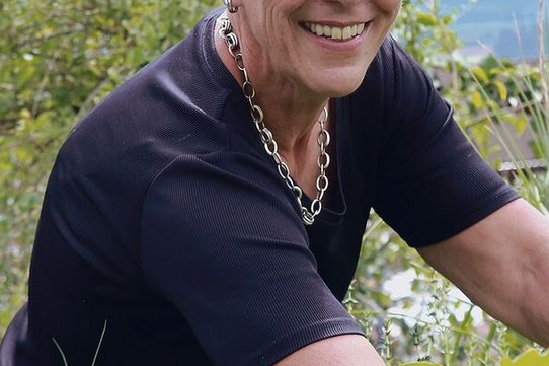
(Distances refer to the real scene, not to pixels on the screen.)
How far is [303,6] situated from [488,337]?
1.06 metres

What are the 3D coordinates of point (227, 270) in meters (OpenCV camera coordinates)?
(-0.05, 0.10, 1.56)

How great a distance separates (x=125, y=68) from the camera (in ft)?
12.1

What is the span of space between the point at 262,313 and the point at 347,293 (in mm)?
1093

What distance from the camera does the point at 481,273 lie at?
218 centimetres

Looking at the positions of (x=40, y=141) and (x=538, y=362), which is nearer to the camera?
(x=538, y=362)

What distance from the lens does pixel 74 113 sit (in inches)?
151

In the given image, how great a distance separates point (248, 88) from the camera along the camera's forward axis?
1.90 m

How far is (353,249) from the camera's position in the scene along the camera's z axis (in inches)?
85.7

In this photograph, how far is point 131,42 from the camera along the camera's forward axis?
12.3 ft

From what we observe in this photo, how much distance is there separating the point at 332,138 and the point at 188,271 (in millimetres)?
572

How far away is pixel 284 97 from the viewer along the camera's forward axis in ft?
6.29

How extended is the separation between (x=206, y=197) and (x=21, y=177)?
7.54 ft

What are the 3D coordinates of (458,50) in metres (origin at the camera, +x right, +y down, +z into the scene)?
(0.56, -0.40, 3.88)

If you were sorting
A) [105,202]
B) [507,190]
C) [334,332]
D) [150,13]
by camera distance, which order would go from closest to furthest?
[334,332], [105,202], [507,190], [150,13]

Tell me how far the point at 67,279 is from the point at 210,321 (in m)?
0.41

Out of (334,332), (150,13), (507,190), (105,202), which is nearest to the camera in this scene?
(334,332)

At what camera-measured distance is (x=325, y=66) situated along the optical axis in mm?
1819

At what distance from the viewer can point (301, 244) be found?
1.62m

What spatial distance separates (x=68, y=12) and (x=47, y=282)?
193 centimetres

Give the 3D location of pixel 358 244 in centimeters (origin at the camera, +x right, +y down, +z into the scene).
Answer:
(14, 11, 221)

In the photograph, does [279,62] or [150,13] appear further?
[150,13]

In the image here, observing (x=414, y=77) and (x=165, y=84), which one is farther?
(x=414, y=77)
